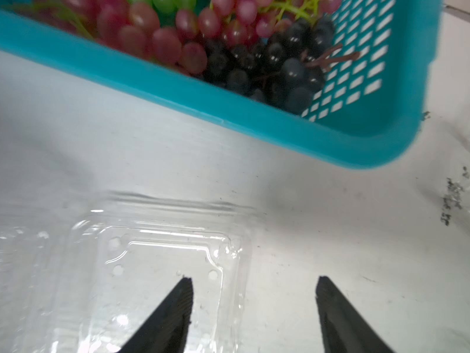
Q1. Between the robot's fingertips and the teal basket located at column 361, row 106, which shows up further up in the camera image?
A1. The teal basket located at column 361, row 106.

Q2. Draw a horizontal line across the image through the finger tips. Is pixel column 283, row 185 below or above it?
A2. Above.

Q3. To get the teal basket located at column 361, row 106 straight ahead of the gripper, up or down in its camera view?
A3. Up.

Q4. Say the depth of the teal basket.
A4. 0.115 meters.

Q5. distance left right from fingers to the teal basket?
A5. Right by 0.061 meters.

